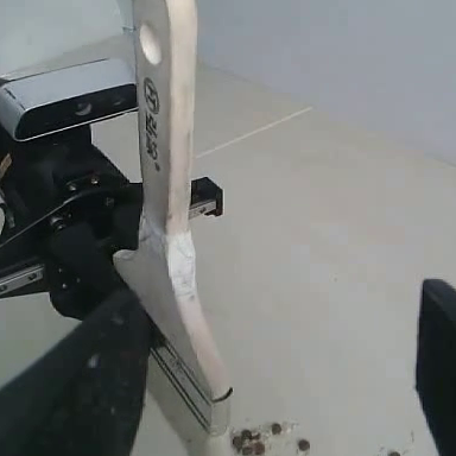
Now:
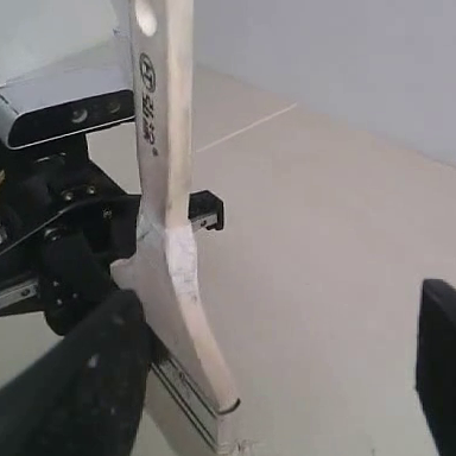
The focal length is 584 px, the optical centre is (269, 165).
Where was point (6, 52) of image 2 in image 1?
[11, 44]
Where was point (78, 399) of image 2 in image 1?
on the gripper
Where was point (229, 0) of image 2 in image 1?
[250, 5]
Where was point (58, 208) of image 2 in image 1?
moved
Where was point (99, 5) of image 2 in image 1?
[106, 1]
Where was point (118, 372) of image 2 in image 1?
on the gripper
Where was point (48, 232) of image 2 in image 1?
moved
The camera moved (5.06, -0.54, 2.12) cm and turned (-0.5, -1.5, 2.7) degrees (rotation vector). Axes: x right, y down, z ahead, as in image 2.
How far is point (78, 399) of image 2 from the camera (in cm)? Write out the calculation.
Match in image 1: it moves with the camera, so can't triangulate
Estimated depth ≈ 8.4 cm
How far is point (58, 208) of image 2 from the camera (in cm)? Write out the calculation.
Match in image 1: it moved, so can't triangulate
Estimated depth ≈ 28.6 cm
